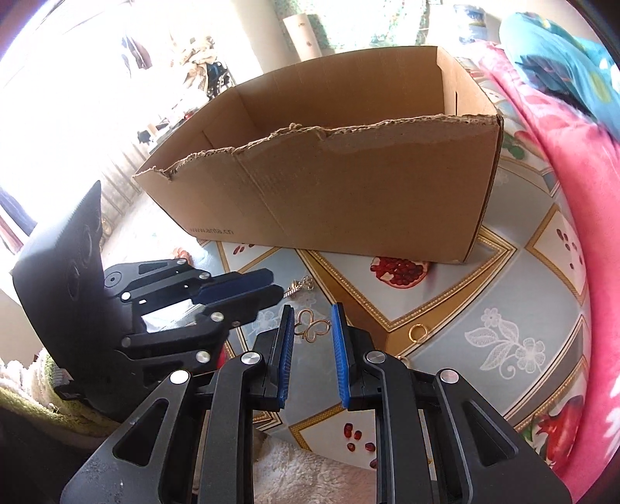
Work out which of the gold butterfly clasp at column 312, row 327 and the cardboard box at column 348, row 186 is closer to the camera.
It looks like the cardboard box is nearer.

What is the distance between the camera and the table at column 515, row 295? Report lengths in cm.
Close to 11.3cm.

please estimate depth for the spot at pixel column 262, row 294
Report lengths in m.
Looks like 0.149m.

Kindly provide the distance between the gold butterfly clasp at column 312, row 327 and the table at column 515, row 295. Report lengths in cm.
~14.4cm

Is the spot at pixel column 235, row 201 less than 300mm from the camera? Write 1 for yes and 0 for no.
1

